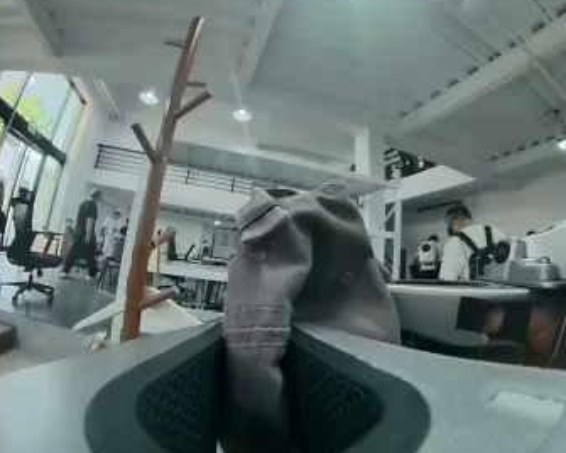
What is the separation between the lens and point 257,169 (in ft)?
6.67

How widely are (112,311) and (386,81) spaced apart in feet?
9.11

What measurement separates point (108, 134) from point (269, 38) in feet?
24.64

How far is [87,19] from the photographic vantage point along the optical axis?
138.8 centimetres

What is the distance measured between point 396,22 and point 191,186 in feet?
21.12

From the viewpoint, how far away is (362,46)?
1.81 m

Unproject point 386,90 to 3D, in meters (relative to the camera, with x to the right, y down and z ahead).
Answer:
(1.107, -1.385, 2.366)

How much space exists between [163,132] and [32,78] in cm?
597.0

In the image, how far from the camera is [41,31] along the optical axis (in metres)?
1.23

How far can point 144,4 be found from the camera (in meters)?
1.36

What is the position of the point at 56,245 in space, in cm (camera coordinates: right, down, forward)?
(-511.3, 60.3, 457.9)

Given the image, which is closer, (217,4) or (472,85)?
(217,4)

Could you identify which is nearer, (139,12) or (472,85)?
(139,12)

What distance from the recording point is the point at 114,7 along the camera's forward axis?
52.49 inches

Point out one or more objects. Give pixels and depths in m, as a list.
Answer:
- coat rack (156, 190): 0.458 m

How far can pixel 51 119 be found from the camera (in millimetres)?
4209

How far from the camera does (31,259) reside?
1998 mm

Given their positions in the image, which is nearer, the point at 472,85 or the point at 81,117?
the point at 472,85
